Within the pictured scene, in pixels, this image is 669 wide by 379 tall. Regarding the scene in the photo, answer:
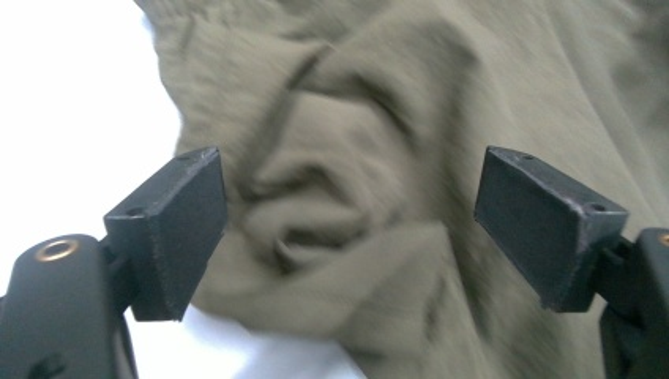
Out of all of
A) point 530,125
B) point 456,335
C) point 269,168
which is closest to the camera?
point 456,335

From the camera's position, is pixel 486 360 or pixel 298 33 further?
pixel 298 33

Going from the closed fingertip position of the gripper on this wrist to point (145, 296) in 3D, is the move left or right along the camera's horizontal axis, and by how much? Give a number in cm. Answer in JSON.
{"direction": "left", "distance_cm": 4.5}

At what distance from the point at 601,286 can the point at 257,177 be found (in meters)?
0.131

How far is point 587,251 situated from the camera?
73mm

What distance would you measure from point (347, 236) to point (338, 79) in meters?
0.089

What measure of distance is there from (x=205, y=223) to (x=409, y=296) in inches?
2.91

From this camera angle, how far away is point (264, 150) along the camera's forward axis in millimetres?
172

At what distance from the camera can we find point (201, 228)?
9.0cm

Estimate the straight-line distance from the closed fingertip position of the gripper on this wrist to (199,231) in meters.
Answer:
0.047

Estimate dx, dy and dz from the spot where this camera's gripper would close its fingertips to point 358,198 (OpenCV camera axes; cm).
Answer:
(0.6, 0.8, 4.7)

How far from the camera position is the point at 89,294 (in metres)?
0.057

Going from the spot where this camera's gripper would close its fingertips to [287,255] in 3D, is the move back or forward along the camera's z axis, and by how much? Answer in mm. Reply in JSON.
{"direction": "forward", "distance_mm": 28}

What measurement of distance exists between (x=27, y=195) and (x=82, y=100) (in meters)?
0.059

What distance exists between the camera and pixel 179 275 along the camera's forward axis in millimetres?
78

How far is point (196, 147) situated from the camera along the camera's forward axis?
0.556ft

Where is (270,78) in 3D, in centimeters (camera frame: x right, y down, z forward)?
(-3.5, -6.1, 18.8)

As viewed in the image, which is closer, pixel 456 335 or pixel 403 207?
pixel 456 335

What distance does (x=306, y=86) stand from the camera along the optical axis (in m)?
0.190

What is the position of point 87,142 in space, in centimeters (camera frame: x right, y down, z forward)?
(-12.3, -2.3, 16.9)

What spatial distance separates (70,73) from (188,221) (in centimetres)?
17.2

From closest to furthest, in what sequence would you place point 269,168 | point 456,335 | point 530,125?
1. point 456,335
2. point 269,168
3. point 530,125

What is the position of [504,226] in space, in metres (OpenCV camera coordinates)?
(0.048, 0.010, 0.096)

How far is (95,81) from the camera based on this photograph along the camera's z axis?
0.623ft

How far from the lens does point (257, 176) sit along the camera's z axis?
161mm

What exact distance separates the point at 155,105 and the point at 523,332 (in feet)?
0.698

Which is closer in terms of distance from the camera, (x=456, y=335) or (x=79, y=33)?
(x=456, y=335)
